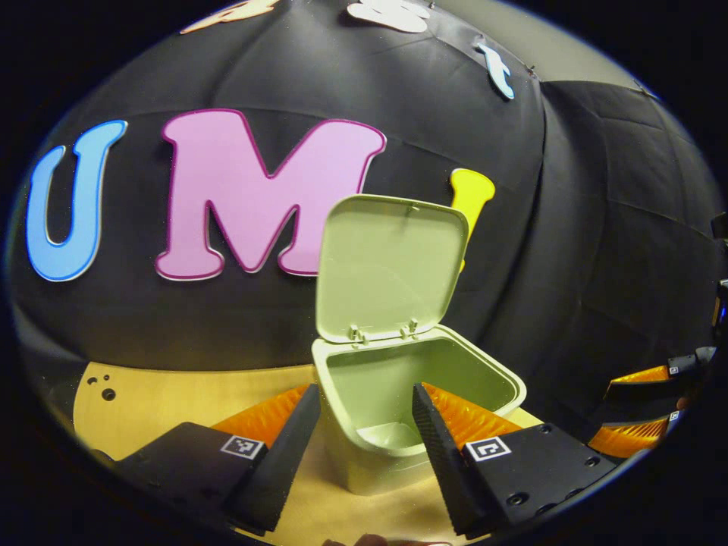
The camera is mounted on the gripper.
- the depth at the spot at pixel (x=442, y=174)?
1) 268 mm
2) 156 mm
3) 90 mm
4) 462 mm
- 4)
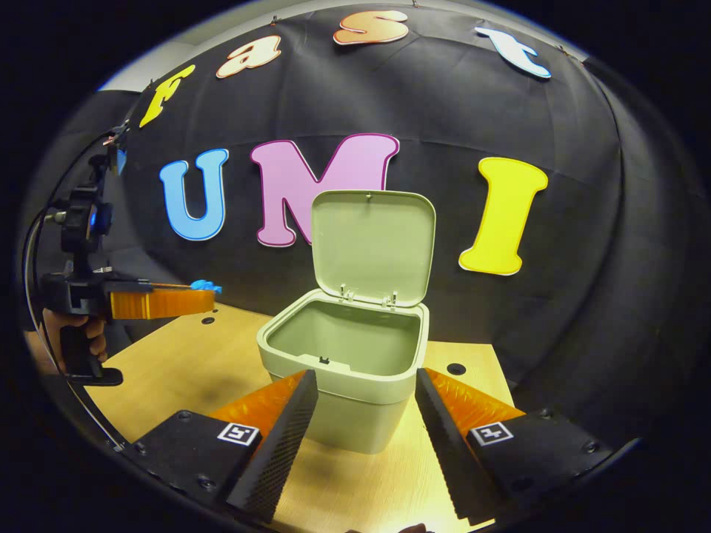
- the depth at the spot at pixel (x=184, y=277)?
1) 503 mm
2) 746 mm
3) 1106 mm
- 2)
